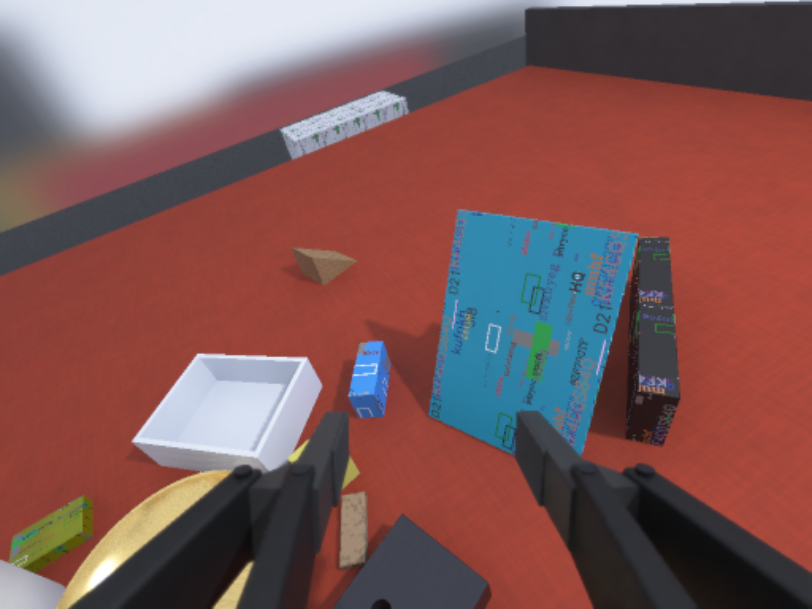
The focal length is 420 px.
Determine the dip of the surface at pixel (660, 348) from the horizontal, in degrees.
about 0°
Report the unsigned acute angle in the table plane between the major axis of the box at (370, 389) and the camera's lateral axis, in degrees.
about 86°
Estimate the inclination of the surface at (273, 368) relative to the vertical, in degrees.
about 1°
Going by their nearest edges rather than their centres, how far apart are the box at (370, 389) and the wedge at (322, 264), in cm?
about 18.0 centimetres
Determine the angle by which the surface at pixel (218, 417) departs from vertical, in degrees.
about 90°
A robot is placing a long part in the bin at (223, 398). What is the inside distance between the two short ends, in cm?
about 13.0 centimetres
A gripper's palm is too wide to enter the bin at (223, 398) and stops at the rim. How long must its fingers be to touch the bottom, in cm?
about 4.1 centimetres
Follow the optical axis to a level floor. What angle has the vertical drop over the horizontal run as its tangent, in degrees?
about 40°
